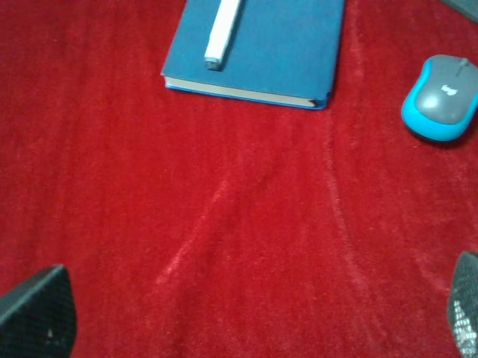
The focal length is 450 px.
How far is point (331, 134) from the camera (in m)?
0.41
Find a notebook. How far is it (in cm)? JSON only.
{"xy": [281, 56], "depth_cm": 43.3}
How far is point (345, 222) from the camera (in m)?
0.37
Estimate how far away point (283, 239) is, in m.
0.36
